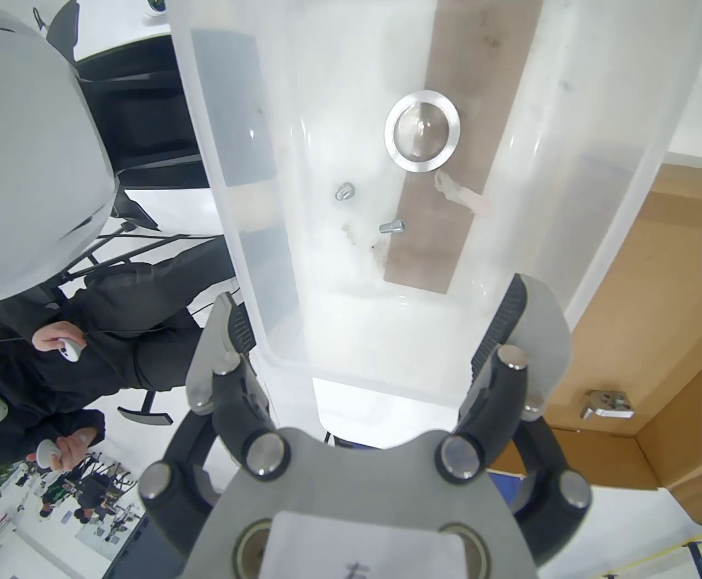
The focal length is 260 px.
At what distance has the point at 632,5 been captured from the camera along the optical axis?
0.412ft

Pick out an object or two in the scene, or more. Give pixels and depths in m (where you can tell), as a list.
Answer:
- small metal bracket (606, 403): 0.267 m
- shiny metal ring (423, 130)
- pale pink scrap (460, 194): 0.205 m
- brown cardboard strip (439, 230): 0.223 m
- clear plastic bin (351, 230)

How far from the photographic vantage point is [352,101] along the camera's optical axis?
0.183 metres

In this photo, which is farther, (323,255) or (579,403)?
(579,403)

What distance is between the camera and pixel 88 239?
0.276m

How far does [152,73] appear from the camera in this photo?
0.501m

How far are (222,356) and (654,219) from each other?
0.905ft

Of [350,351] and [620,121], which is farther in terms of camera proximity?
[350,351]

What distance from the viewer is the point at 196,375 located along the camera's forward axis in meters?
0.084

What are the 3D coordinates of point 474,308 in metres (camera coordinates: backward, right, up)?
(-0.259, 0.111, -0.033)

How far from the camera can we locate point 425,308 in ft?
0.886

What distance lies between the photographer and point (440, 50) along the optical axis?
6.28 inches

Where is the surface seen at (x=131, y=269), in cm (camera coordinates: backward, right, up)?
(-77.0, -71.4, 1.7)

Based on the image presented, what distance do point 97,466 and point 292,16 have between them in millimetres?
7347

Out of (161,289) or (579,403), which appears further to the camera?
(161,289)

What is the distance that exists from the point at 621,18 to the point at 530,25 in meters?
0.050

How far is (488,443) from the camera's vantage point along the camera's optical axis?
6.3cm

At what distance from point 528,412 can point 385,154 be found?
0.601ft
